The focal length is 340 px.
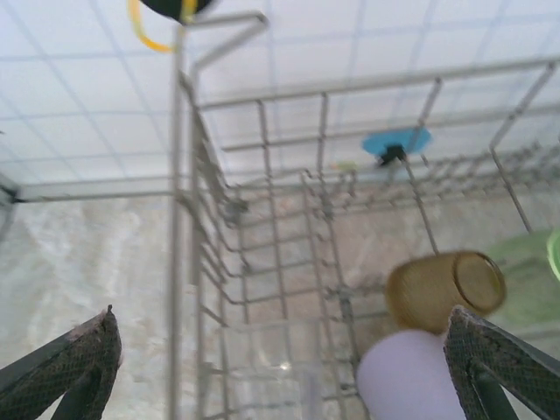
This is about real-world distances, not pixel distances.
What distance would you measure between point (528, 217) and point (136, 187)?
52.2cm

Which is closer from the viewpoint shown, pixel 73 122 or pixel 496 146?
pixel 73 122

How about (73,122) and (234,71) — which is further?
(73,122)

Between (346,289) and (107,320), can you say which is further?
(346,289)

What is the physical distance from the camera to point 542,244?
0.270m

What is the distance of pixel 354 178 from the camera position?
0.470 meters

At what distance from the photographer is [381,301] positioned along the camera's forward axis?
1.264 ft

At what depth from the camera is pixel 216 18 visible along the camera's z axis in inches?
11.77

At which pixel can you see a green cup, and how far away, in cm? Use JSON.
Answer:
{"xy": [525, 270], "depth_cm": 27.9}

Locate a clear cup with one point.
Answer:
(271,367)

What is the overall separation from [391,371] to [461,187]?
0.937ft

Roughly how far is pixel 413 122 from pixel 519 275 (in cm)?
21.6

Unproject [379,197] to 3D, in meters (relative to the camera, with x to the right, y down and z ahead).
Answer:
(0.131, -0.019, 0.449)

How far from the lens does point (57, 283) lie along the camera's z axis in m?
0.418

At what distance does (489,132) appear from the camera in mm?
440

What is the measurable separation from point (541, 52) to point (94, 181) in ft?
1.874

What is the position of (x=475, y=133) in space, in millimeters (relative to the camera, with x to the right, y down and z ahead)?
(255, -101, 441)

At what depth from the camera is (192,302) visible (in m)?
0.397

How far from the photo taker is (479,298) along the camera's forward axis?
26.0cm
